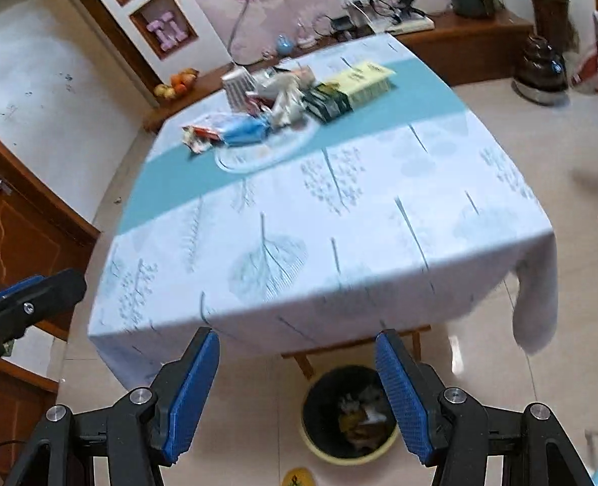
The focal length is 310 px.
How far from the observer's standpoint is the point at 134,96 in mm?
2763

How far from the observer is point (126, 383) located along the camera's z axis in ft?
1.572

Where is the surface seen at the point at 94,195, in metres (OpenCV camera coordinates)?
(-1.737, -0.422, 2.210)

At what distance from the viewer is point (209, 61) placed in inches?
62.58

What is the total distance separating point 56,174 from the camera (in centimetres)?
183.3

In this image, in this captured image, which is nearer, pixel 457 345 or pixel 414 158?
pixel 414 158

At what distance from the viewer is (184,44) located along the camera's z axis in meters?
1.481

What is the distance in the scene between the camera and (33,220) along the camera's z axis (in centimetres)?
163.1

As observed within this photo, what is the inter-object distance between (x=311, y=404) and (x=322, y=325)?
423 millimetres

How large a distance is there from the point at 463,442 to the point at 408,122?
41.3 cm

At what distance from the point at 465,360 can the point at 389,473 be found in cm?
37.7

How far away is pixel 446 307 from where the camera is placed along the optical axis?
1.065ft

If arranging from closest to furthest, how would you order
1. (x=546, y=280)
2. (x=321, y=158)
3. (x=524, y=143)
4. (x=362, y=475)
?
(x=546, y=280) → (x=321, y=158) → (x=362, y=475) → (x=524, y=143)

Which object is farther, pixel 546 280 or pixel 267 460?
pixel 267 460

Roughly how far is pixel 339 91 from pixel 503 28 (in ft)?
5.017

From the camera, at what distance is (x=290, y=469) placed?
0.737 m

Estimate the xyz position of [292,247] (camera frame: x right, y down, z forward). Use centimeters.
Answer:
(-0.7, 0.5, 33.9)

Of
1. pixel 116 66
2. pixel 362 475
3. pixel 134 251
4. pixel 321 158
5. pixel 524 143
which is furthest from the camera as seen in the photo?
pixel 116 66

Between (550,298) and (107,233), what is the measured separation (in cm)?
243.5

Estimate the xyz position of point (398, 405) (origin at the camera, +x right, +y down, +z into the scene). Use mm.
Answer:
(31, 50, 84)

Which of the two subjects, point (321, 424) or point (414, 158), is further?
point (321, 424)

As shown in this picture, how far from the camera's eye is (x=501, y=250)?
9.84 inches

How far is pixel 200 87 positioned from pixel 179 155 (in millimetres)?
1139
